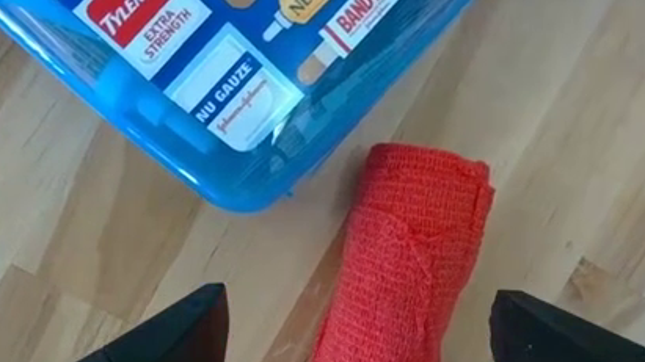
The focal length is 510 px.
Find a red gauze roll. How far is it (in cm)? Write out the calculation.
Pixel: (396, 307)
Edge pixels: (326, 310), (443, 340)
Size in pixels = sqrt((443 - 326)**2 + (340 - 310)**2) = 121 px
Actual size ~ 4.0 cm
Distance = focal length * actual size / size in pixels = 510 * 4.0 / 121 = 16.9 cm
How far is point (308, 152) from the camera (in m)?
0.14
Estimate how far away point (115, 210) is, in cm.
17.3
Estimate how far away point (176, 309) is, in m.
0.09
